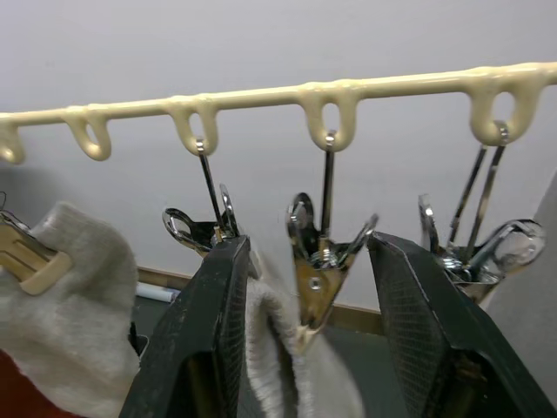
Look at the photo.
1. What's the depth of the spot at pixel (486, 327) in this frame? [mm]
63 mm
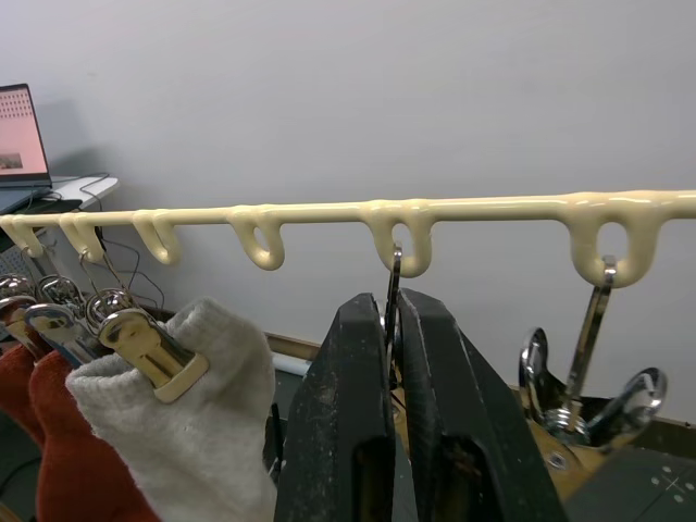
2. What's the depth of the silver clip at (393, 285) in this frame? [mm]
105 mm
